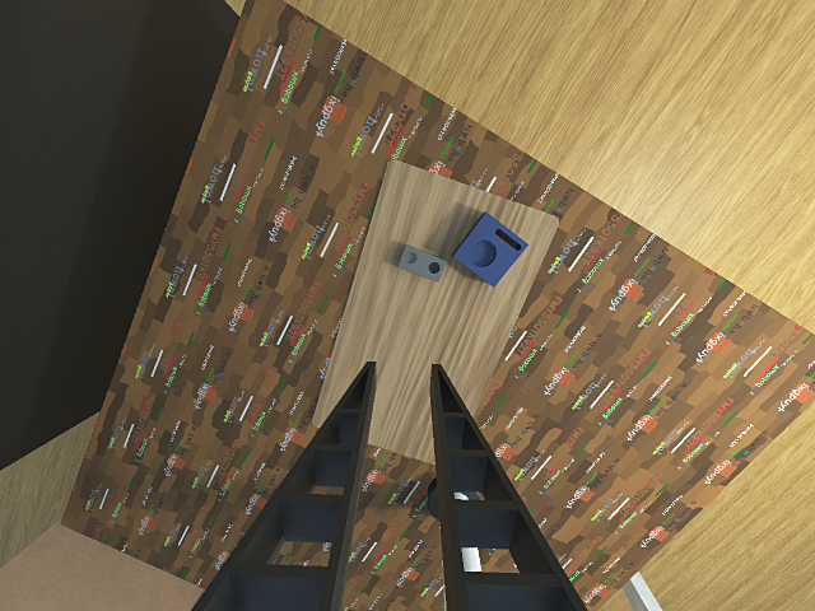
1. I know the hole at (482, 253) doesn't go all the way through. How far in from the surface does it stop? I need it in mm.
About 8 mm.
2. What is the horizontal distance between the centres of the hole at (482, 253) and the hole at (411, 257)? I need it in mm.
About 94 mm.
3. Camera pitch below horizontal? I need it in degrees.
About 75 degrees.
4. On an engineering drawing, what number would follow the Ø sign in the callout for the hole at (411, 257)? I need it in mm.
About 16 mm.
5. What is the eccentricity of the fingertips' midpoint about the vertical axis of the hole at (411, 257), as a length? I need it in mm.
About 14 mm.
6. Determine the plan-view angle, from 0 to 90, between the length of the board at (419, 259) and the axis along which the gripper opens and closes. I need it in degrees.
About 19 degrees.
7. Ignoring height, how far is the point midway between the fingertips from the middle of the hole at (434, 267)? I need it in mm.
About 23 mm.
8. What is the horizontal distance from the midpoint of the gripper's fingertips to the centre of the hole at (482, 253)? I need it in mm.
About 88 mm.
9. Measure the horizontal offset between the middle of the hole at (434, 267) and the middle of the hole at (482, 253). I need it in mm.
About 66 mm.
